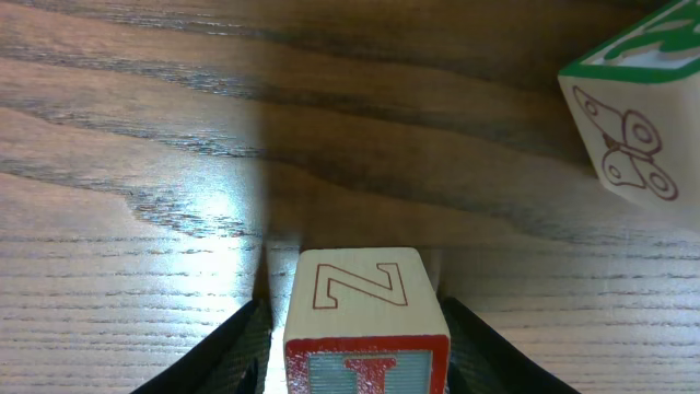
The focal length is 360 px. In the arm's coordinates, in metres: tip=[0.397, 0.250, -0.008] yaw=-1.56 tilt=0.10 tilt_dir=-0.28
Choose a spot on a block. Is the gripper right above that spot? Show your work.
Block: at (365, 329)
Spot straight below the gripper: (345, 318)
Offset right in the picture ≈ 0.003 m
Offset up in the picture ≈ 0.021 m, ignoring height (the point only appears below the landing spot because of the viewpoint)
Picture right, in the arm's axes = (cos(yaw), sin(yaw)) = (cos(-1.56), sin(-1.56)) = (0.011, -1.000)
Picture up, in the arm's axes = (-sin(yaw), cos(yaw)) = (1.000, 0.011)
Move = offset right × picture right + offset up × picture up = 0.003 × (0.011, -1.000) + 0.021 × (1.000, 0.011) = (0.021, -0.003) m
Target = tip + move = (0.397, 0.250) + (0.021, -0.003) = (0.418, 0.247) m
Length of the move = √(0.021² + (-0.003)²) = 0.021 m
Lined up (within 0.02 m)? 0.021 ≥ 0.02, so no
